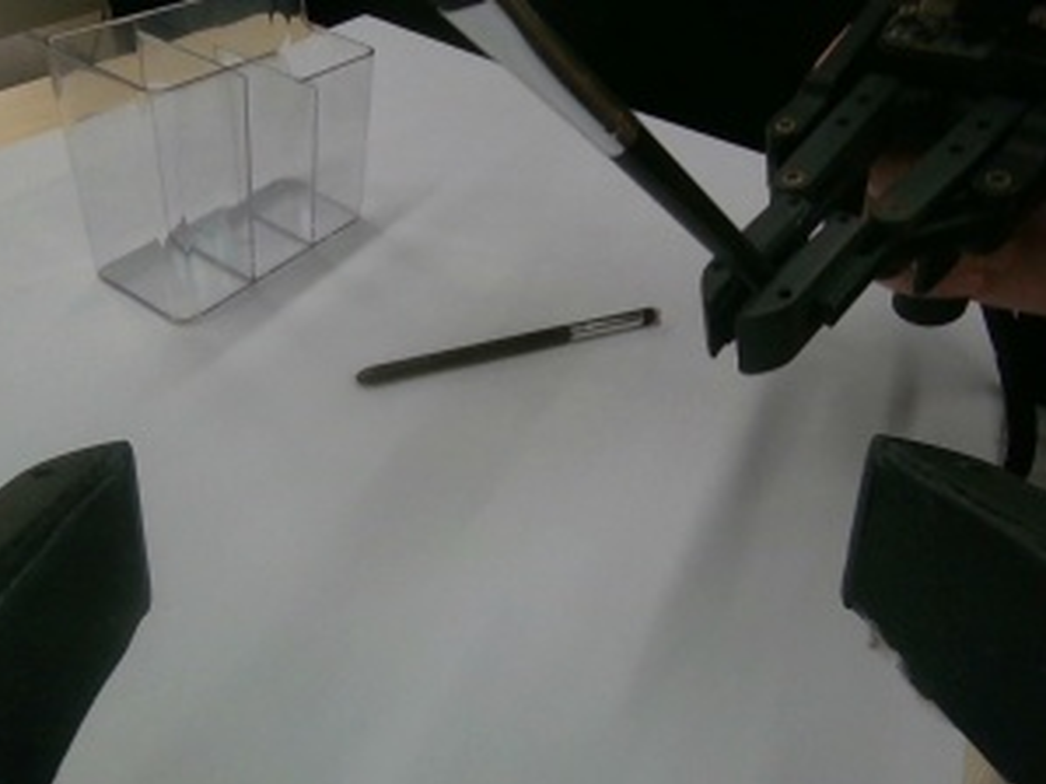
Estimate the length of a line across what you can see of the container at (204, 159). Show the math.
Physical size ~ 13.2 cm
Opposite edges: (79, 188), (368, 116)
Apparent size = sqrt((368 - 79)**2 + (188 - 116)**2) = 298 px
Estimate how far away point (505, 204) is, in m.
0.42
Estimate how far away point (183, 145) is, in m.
0.27
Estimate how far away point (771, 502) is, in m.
0.29
